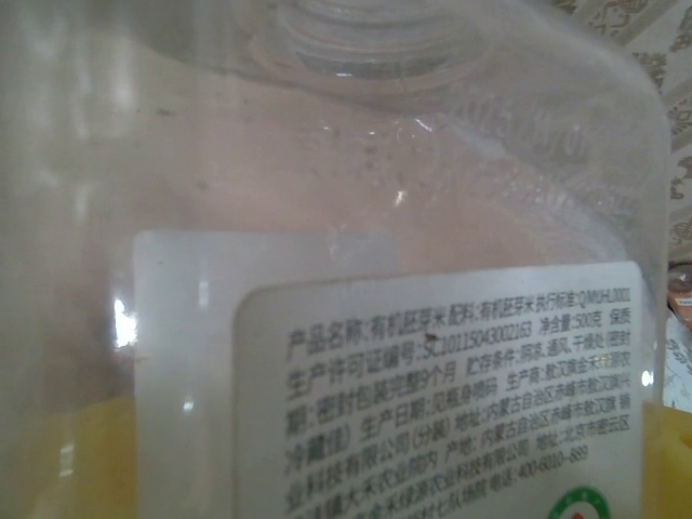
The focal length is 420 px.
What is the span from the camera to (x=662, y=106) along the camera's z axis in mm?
494

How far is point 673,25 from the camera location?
0.444 meters

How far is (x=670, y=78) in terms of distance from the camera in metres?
0.474

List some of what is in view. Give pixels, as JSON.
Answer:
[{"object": "wide clear plastic bottle", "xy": [433, 195]}]

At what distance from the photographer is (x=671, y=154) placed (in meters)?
0.522
